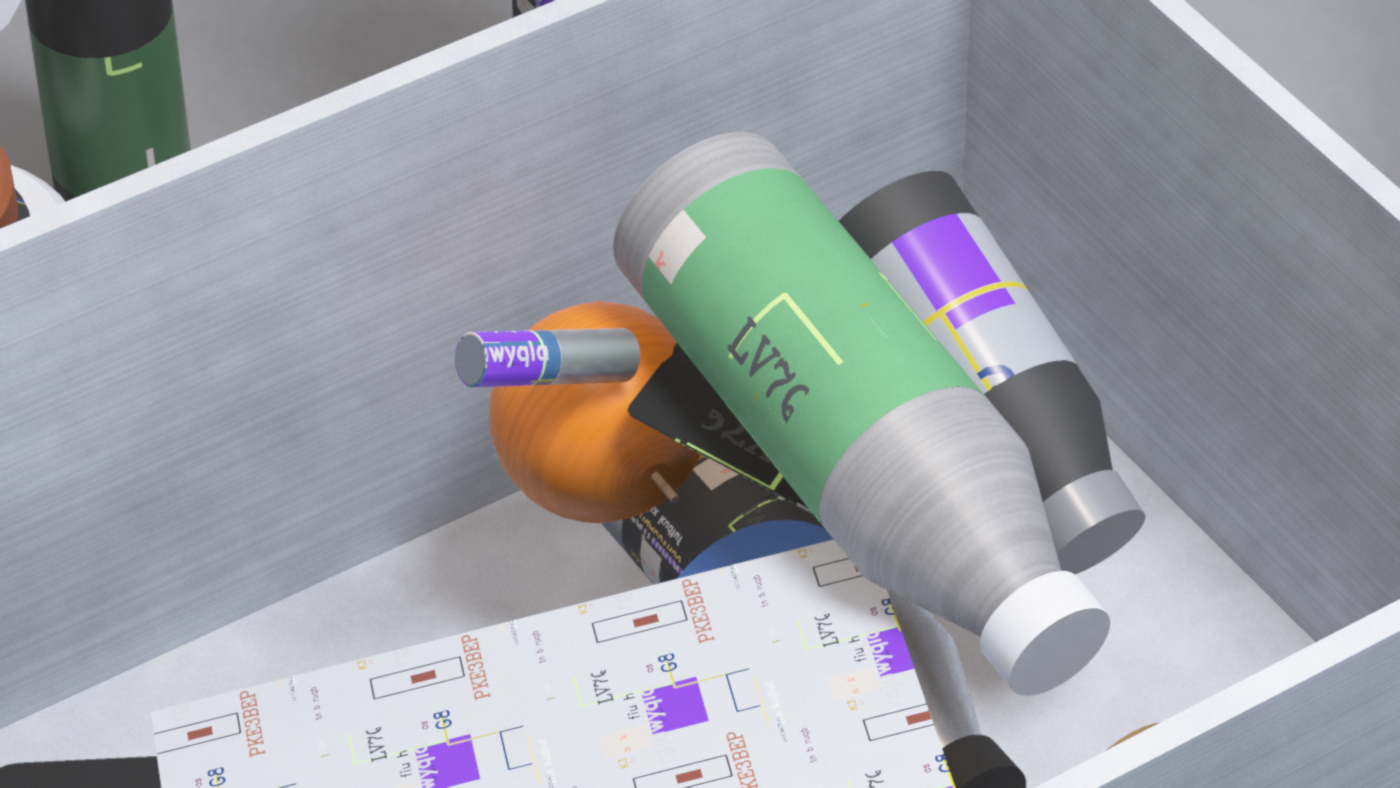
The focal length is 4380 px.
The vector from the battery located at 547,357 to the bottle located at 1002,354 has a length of 12.0 centimetres.
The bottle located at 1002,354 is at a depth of 114.9 centimetres.
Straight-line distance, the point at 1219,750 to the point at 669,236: 22.9 centimetres.
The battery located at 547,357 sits 113.2 centimetres from the camera.
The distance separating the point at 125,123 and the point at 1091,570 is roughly 32.3 centimetres.
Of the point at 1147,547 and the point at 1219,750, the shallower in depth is the point at 1219,750.
